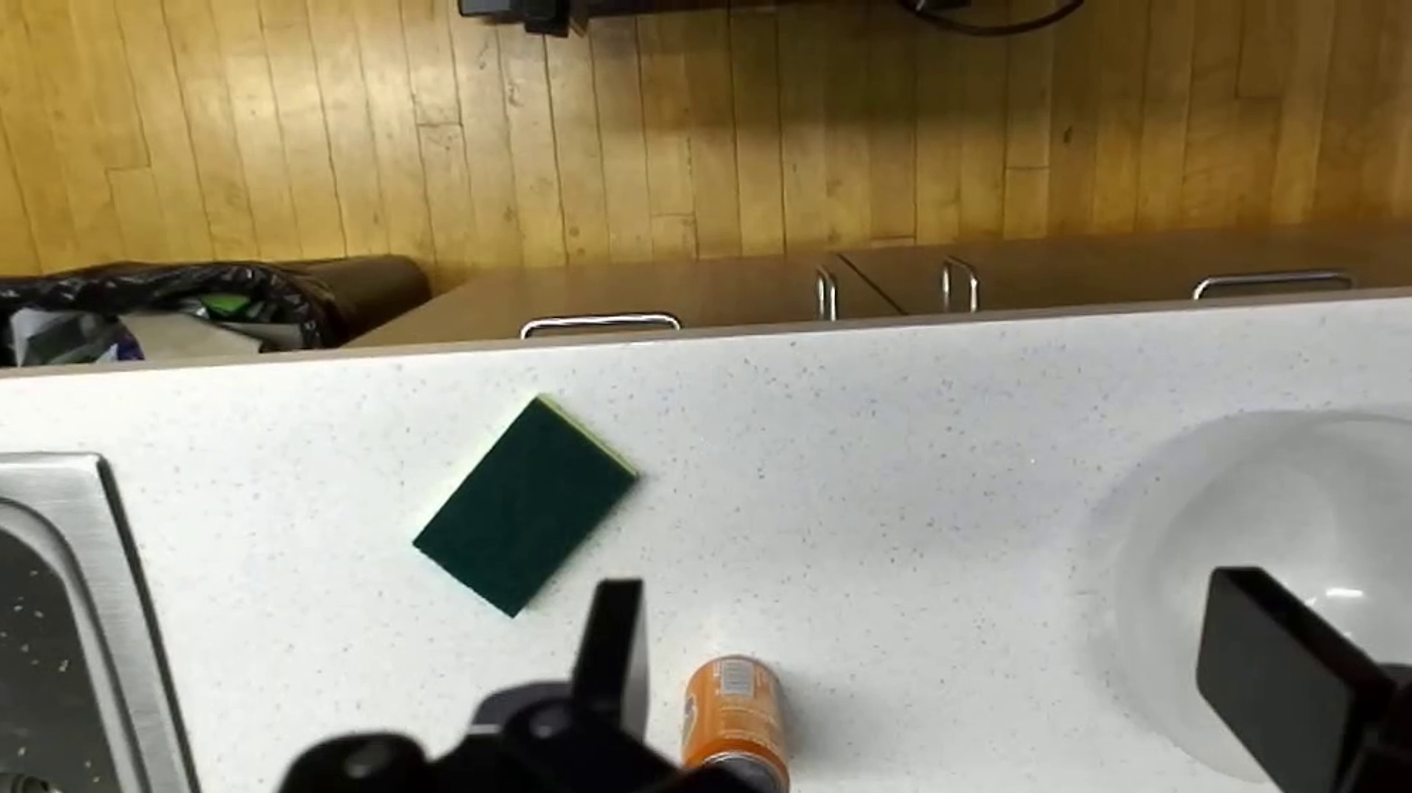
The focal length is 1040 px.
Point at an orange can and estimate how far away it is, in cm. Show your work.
Pixel: (730, 711)
Edges: (684, 728), (783, 728)
Size in the image = 783 - 684 = 99 px
Physical size ≈ 5.2 cm
Depth = focal length · physical size / size in the image = 1040 · 5.2 / 99 = 54.6 cm
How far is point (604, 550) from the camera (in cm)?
59.1
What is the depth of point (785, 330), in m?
0.554
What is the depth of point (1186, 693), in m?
0.609
